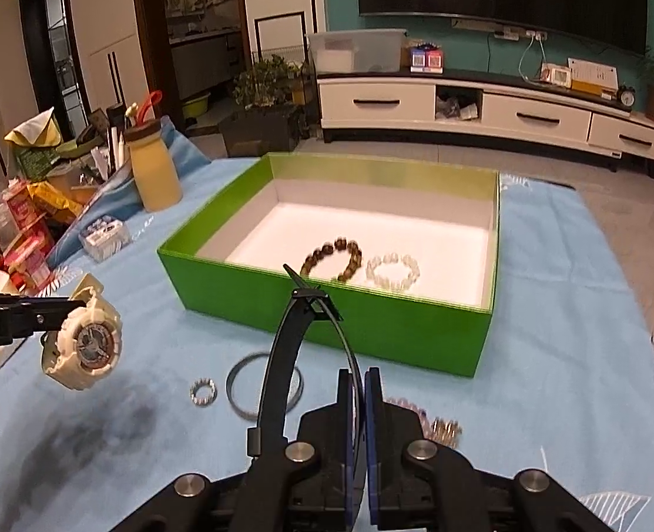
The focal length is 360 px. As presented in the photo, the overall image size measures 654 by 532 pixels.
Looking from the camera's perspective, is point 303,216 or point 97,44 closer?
point 303,216

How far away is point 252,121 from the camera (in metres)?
1.753

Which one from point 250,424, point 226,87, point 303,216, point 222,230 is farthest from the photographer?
point 226,87

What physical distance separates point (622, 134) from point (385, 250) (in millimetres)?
1913

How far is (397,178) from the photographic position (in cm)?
38.7

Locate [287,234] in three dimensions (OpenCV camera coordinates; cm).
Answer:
(-4.7, -3.7, 41.9)

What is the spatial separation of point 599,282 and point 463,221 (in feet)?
0.552

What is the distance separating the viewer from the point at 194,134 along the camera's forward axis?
2.596 m

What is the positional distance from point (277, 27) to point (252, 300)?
2141mm

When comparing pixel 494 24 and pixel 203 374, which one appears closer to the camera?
pixel 203 374

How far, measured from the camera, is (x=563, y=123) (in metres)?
1.458

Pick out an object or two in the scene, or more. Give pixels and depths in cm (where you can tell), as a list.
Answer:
- box [368, 331]: 25.0 cm
- hoop [238, 385]
- table [573, 316]: 27.1 cm
- ring [203, 392]

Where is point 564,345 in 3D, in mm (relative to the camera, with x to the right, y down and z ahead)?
(197, 64, 249)

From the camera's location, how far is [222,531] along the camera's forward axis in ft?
0.199

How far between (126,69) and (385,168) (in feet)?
9.405

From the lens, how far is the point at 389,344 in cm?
25.1

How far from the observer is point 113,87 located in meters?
2.341

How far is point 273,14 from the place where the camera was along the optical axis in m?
1.775
